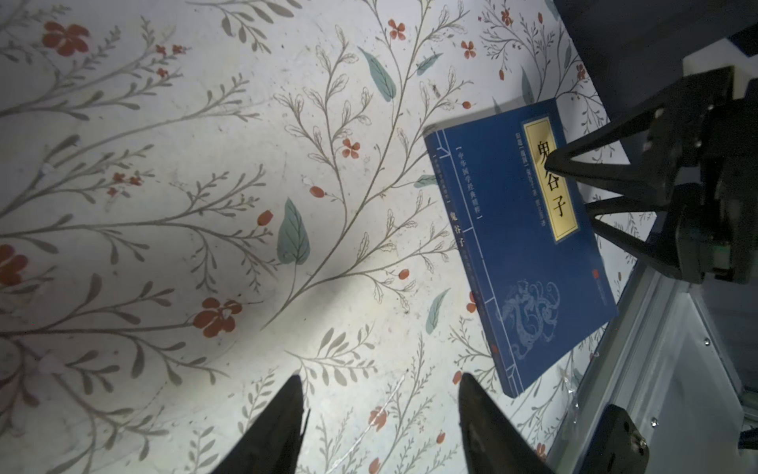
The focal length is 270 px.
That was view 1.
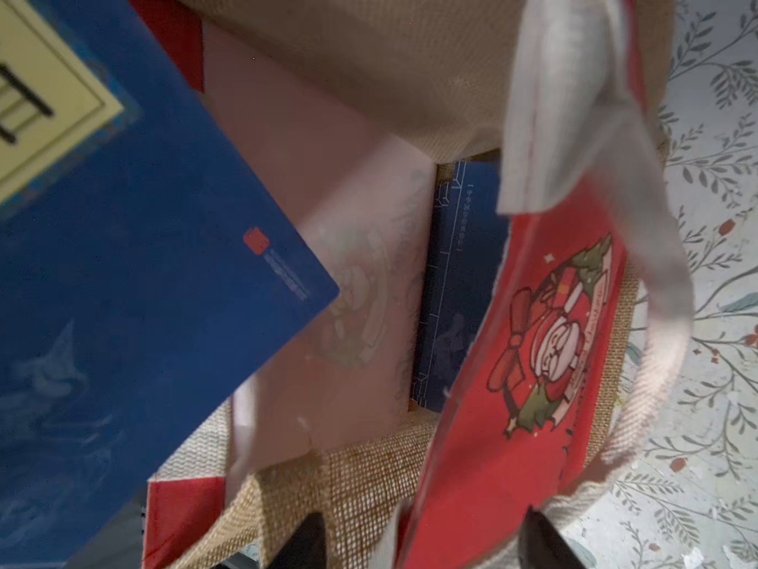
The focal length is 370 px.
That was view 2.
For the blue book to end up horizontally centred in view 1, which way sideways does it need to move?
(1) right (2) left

2

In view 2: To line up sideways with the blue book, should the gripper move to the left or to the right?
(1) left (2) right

1

